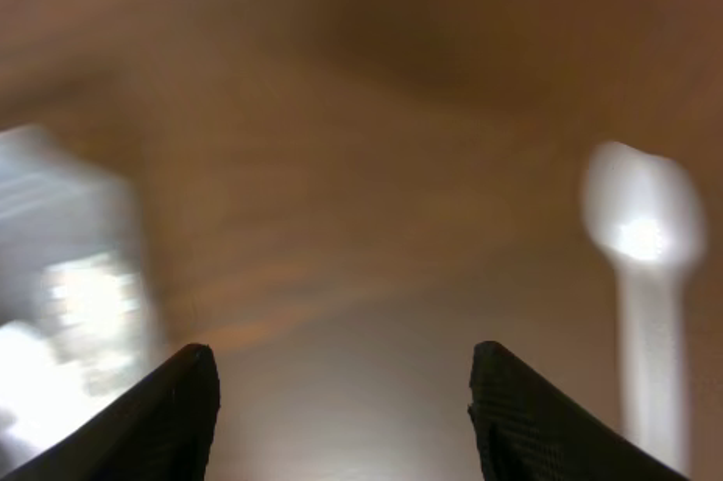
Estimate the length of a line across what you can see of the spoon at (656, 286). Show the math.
Real span ~ 15.5 cm
Edges: (630, 148), (688, 448)
Span in the image = sqrt((688 - 630)**2 + (448 - 148)**2) = 306 px
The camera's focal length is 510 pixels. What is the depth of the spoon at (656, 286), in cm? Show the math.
Distance from the camera = focal length * real span / span in the image = 510 * 15.5 / 306 = 25.8 cm
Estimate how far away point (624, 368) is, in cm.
25.9
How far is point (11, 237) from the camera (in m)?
0.31
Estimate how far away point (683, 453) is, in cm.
25.2
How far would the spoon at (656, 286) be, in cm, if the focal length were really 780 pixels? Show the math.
Distance from the camera = focal length * real span / span in the image = 780 * 15.5 / 306 = 39.5 cm
